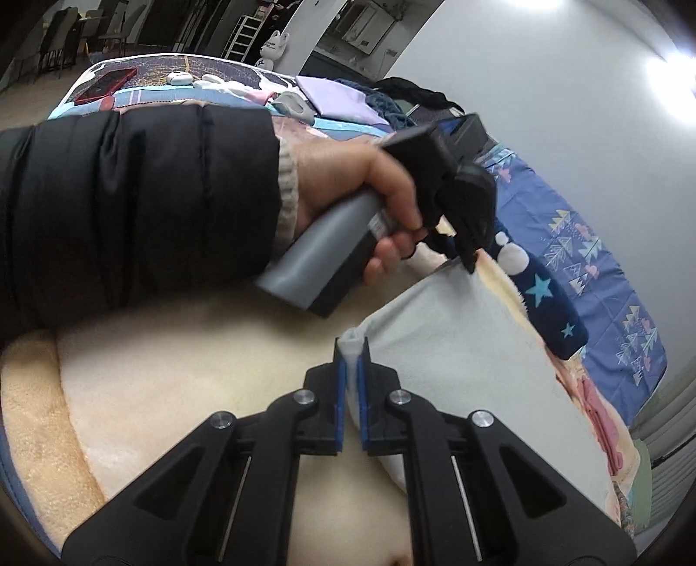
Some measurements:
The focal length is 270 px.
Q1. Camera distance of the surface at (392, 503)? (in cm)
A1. 9.4 cm.

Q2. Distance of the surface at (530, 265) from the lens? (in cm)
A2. 39.8 cm.

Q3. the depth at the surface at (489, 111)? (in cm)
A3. 108.2 cm.

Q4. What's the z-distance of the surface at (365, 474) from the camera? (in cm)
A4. 10.2 cm.

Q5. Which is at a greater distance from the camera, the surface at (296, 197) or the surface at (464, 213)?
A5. The surface at (464, 213).

